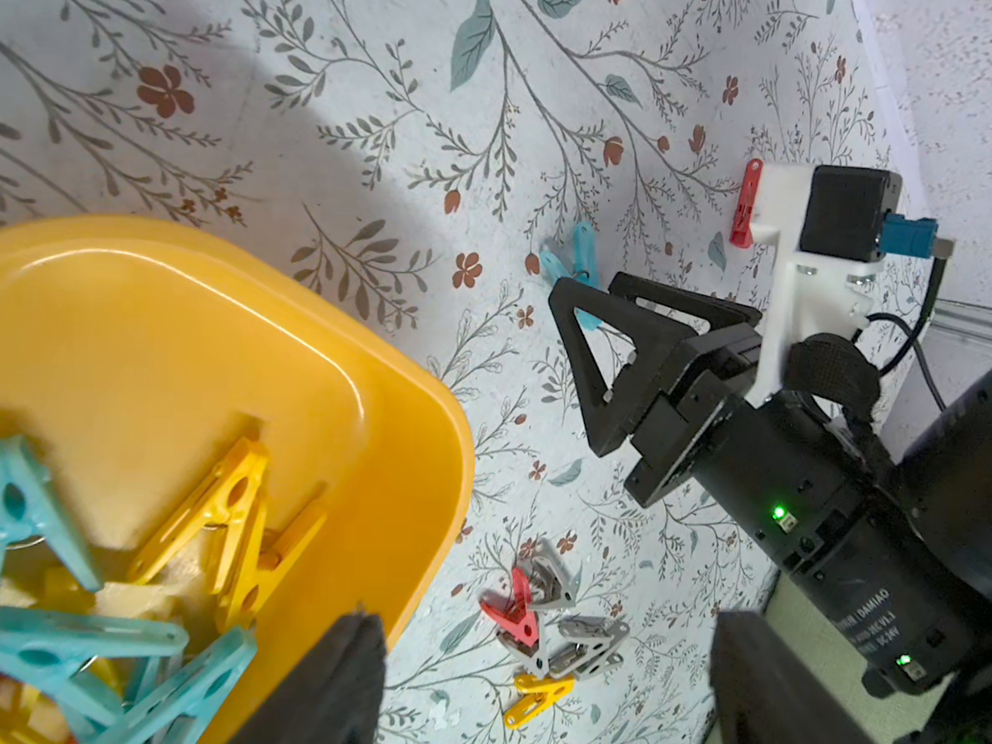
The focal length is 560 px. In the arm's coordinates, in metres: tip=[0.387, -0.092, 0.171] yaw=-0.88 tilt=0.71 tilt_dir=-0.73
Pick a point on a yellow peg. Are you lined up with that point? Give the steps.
Yellow peg: at (542, 690)
Going straight down, the gripper lands at: (281, 343)
Offset right in the picture ≈ 0.117 m
Offset up in the picture ≈ -0.269 m
Picture right, in the arm's axes = (cos(yaw), sin(yaw)) = (cos(-0.88), sin(-0.88)) = (0.637, -0.771)
Picture up, in the arm's axes = (-sin(yaw), cos(yaw)) = (0.771, 0.637)
Move = offset right * picture right + offset up * picture up = 0.117 * (0.637, -0.771) + (-0.269) * (0.771, 0.637) = (-0.133, -0.262) m
New position = tip + move = (0.387, -0.092) + (-0.133, -0.262) = (0.254, -0.354) m
Distance to move = sqrt((-0.133)^2 + (-0.262)^2) = 0.294 m
Lined up (within 0.02 m)? 0.294 >= 0.02, so no
